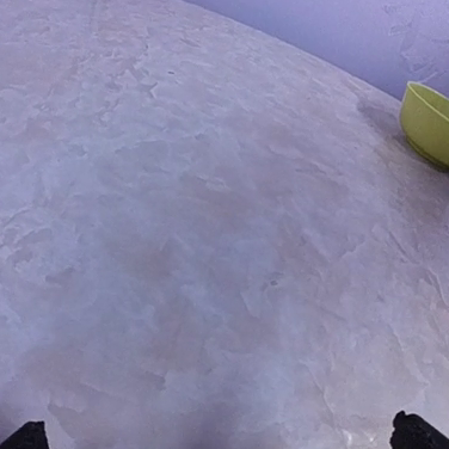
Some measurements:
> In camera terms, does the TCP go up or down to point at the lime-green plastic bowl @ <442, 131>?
Up
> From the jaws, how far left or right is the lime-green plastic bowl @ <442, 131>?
Right: 208 mm
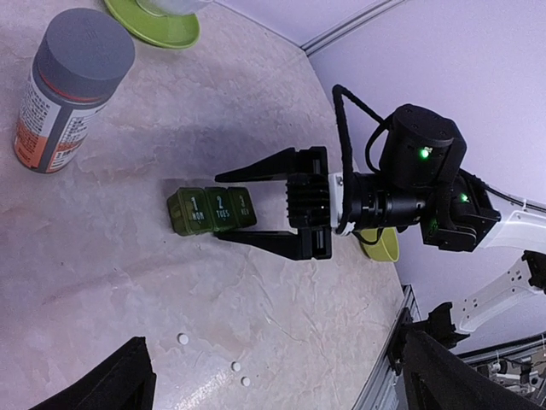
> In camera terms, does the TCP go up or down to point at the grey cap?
Up
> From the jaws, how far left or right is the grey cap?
Left: 89 mm
